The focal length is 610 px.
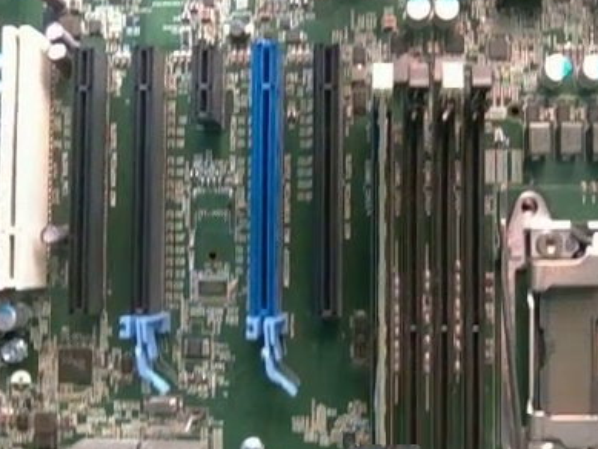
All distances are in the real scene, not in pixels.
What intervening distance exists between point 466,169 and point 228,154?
0.081 metres

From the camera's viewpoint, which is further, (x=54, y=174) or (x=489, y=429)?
(x=54, y=174)

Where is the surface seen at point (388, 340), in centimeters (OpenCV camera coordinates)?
(3.0, 3.9, 20.0)

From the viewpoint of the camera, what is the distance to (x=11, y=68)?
20.8 cm

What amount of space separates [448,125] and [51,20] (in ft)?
0.468

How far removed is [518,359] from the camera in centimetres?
19.4

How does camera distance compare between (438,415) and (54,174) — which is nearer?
(438,415)

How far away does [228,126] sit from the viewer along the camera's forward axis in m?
0.213

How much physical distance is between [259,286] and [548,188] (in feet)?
0.335

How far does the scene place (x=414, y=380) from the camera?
0.652 ft

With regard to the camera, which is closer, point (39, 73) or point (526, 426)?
point (526, 426)

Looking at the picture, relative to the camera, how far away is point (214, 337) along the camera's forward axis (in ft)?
0.689

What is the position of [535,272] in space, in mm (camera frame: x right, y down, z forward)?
(76, 16, 189)

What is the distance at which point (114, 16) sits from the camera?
0.220 metres

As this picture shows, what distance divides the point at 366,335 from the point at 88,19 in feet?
0.484

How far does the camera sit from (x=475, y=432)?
0.195m

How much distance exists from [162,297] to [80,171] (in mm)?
51

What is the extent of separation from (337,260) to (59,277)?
97 millimetres

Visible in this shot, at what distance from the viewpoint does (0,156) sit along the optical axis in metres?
0.207

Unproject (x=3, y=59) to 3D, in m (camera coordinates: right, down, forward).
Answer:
(-0.097, -0.054, 0.209)

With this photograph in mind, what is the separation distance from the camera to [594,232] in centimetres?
19.1
